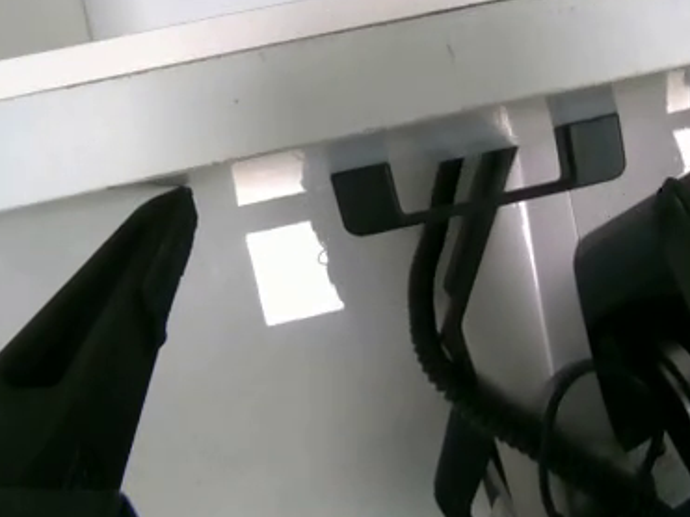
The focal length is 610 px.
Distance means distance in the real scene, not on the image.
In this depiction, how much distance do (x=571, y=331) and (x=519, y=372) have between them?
0.045m

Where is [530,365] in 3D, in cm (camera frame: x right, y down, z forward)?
(12.6, 7.2, 40.6)

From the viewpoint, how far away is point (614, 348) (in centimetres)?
39.9

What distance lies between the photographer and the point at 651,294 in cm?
38.9

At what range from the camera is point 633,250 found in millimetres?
379

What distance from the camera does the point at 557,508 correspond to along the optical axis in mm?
391

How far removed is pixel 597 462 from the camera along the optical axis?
0.389 metres

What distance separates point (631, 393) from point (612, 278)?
0.079 meters

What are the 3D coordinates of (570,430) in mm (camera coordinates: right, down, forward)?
(152, 116, 403)

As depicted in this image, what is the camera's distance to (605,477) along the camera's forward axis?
1.247 ft

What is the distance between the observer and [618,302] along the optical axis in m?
0.390

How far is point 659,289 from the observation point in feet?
1.269

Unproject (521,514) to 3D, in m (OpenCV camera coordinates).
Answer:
(0.119, 0.171, 0.405)

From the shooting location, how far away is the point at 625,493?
37.8 cm
